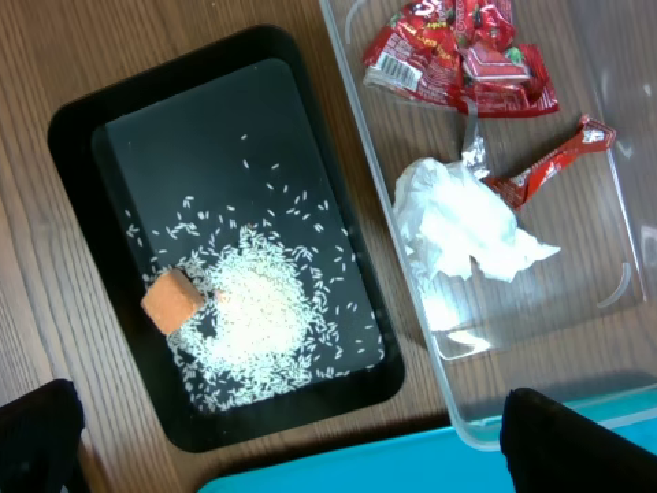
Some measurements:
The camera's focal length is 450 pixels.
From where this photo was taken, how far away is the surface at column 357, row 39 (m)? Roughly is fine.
The surface at column 357, row 39 sits about 0.32 metres away.
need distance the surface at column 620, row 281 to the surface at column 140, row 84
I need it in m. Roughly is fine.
Looks like 0.38 metres.
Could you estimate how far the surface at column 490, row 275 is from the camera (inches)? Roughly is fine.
Close to 12 inches.
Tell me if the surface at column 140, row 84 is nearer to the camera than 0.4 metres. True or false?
true
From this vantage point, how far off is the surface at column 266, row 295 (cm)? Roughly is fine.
The surface at column 266, row 295 sits about 34 centimetres away.
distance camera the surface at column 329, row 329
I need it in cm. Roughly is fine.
It's roughly 35 centimetres from the lens.
